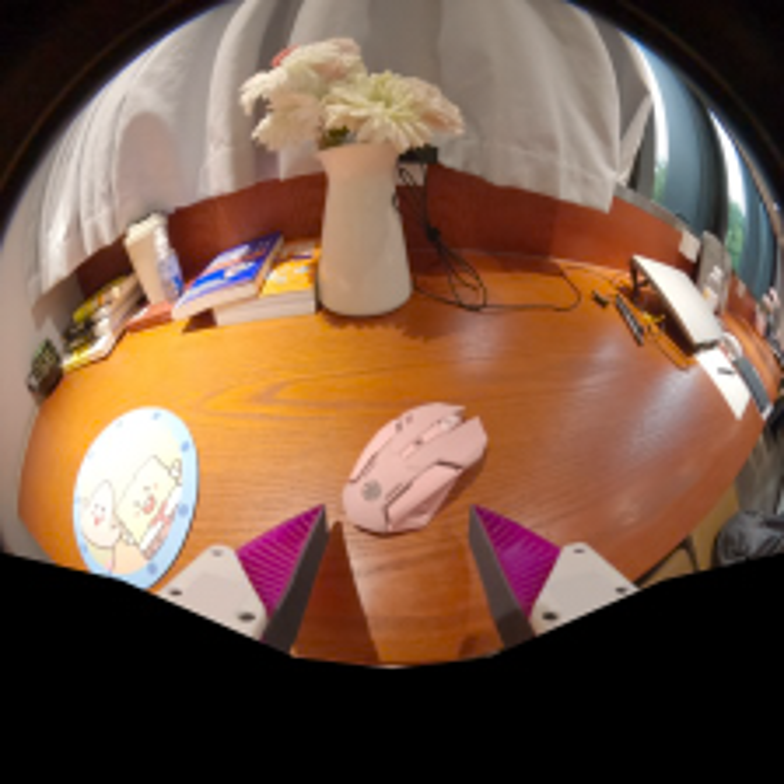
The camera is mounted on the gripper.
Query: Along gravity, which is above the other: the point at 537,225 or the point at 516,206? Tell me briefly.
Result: The one that's higher is the point at 516,206.
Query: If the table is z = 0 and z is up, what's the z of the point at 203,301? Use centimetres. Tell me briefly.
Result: The point at 203,301 is 4.6 centimetres above the table.
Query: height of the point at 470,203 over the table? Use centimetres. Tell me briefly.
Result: Relative to the table, the height of the point at 470,203 is 10.5 centimetres.
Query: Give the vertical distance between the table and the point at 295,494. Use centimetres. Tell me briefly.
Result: The point at 295,494 is 0.0 centimetres above the table.
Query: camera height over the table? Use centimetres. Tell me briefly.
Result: The lens's height over the table is 21.3 centimetres.
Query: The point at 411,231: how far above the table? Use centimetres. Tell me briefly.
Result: Measured up from the table, the point at 411,231 is at 4.3 centimetres.
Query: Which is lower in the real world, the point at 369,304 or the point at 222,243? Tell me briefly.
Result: The one that's lower is the point at 369,304.
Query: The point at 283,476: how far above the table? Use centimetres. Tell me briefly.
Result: Measured up from the table, the point at 283,476 is at 0.0 centimetres.
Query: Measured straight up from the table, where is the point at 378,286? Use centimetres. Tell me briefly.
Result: Relative to the table, the height of the point at 378,286 is 4.2 centimetres.
